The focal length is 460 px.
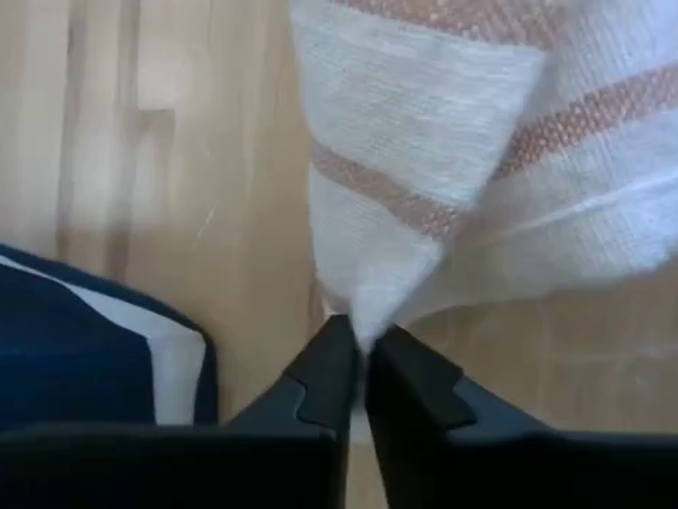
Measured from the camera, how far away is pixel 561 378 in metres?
0.111

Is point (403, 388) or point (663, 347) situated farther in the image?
point (663, 347)

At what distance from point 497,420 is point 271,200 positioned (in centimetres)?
10.9

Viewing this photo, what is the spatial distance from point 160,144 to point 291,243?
0.078m

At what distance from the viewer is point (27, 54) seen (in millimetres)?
238

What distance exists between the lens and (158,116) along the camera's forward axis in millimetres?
181

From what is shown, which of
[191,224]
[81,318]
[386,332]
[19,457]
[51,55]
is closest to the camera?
[19,457]

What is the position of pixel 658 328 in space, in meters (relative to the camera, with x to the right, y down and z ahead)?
(0.067, 0.016, 0.102)

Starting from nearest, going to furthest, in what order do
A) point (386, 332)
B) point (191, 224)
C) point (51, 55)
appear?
point (386, 332) → point (191, 224) → point (51, 55)

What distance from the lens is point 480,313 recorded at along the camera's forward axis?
0.120m

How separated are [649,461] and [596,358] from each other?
8.1 cm

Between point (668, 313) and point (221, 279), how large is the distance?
0.422 feet

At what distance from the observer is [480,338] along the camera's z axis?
0.393 ft

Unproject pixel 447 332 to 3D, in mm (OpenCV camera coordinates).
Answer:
(29, 21, 124)

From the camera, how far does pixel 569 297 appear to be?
0.110 metres

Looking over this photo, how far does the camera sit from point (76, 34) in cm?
21.2

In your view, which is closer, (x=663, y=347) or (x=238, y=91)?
(x=663, y=347)

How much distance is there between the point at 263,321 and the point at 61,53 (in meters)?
0.181

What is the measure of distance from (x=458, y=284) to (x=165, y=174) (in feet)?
0.405

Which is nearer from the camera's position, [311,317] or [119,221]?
[311,317]

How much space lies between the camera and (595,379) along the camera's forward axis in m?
0.107

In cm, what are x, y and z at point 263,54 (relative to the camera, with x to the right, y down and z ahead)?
(-2.6, -6.8, 15.3)

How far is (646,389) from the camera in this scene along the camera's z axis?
0.335 feet
